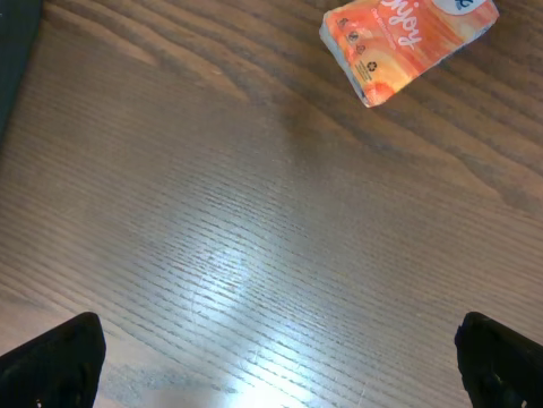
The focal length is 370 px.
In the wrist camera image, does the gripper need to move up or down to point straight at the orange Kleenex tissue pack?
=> Up, as the camera sees it.
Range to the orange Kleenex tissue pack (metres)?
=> Approximately 0.18 m.
